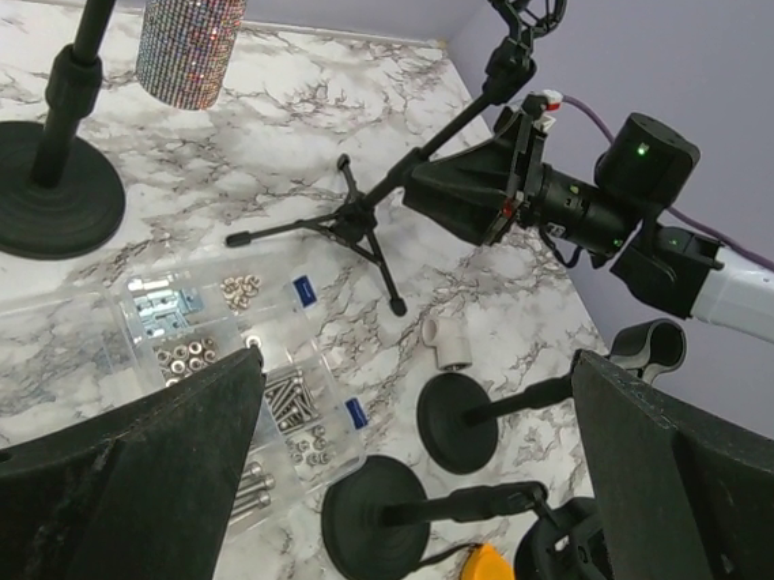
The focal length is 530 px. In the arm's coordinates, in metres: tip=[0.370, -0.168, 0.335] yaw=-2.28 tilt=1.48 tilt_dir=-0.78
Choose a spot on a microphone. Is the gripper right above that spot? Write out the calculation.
Microphone: pixel (197, 0)
Spot straight below the gripper: (126, 523)
Error right in the picture ≈ -0.084 m (as if seen from straight overhead; perspective puts the point's pixel right of the landing spot)
Error up in the picture ≈ 0.164 m
Picture right, in the arm's axes = (cos(yaw), sin(yaw)) = (cos(-2.28), sin(-2.28)) = (-0.651, -0.759)
Picture up, in the arm's axes = (-sin(yaw), cos(yaw)) = (0.759, -0.651)
Move = error right × picture right + error up × picture up = -0.084 × (-0.651, -0.759) + 0.164 × (0.759, -0.651) = (0.179, -0.043) m
New position = tip + move = (0.370, -0.168) + (0.179, -0.043) = (0.549, -0.211) m
Distance to move = √(0.179² + (-0.043)²) = 0.184 m
Lined up (within 0.02 m)? 0.184 ≥ 0.02, so no
